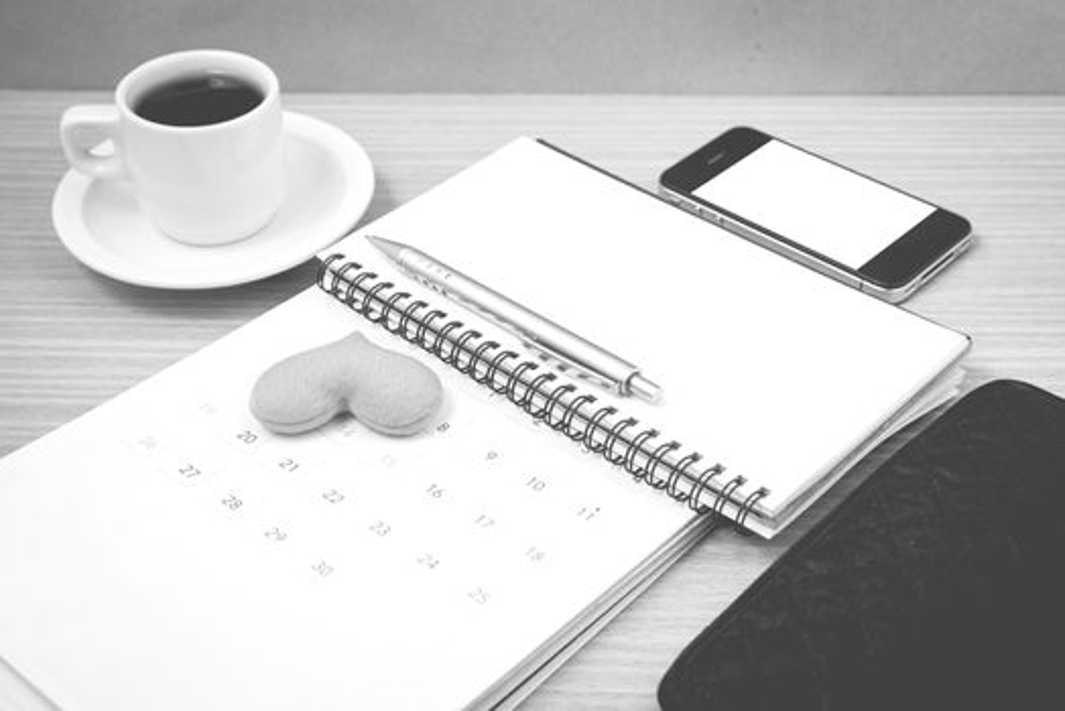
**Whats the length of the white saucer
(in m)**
0.128

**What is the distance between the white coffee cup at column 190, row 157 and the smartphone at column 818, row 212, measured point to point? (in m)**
0.252

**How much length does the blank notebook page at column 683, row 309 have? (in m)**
0.190

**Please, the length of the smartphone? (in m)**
0.121

